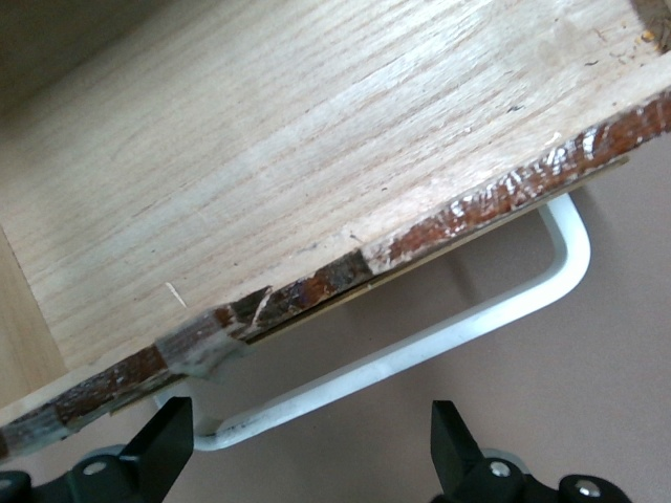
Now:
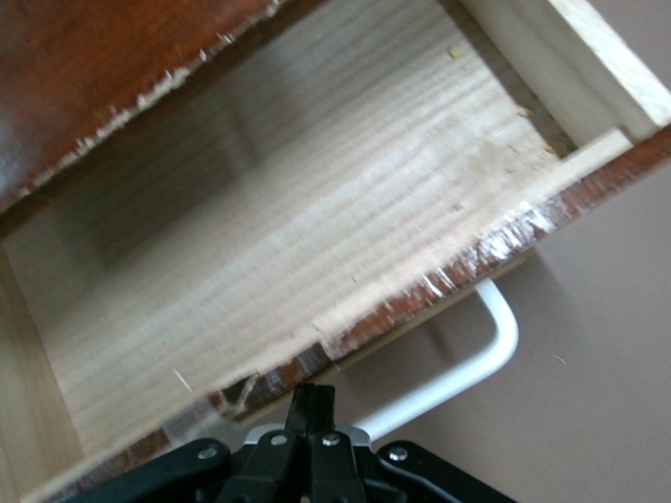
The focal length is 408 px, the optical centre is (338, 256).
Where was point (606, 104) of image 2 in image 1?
out of view
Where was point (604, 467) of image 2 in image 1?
[597, 339]
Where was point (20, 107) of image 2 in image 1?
out of view
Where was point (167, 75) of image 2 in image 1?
out of view
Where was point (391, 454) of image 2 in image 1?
on the gripper
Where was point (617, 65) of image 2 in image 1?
out of view
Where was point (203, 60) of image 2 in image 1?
out of view
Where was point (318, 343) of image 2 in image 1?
moved
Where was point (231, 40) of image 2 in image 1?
out of view
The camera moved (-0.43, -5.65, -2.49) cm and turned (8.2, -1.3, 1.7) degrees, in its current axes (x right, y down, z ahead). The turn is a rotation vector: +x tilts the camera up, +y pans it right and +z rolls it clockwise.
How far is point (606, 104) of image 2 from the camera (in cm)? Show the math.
In image 1: out of view, so can't triangulate
Depth: about 14.3 cm
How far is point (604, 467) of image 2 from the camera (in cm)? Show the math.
In image 1: (597, 339)
Lens distortion: small
Corrected for the turn = (597, 339) rotated by (-8.2, 1.3, -1.7) degrees = (624, 395)
Parallax in y = 395 - 467 = -72 px
Pixels from centre = 395 - 256 = 139 px
Depth = (focal length * move down - pixels from centre * move ahead) / parallax = (408 * (-5.65) - 139 * (-2.49)) / (-72) = (-2305.2 - (-346.11)) / (-72) = -1959.09 / (-72) = 27.2 cm
